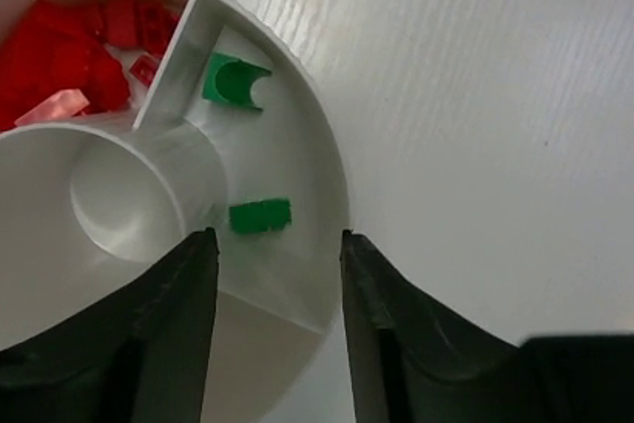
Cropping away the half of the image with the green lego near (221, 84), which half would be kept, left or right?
Right
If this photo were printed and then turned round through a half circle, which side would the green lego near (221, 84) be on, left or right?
Right
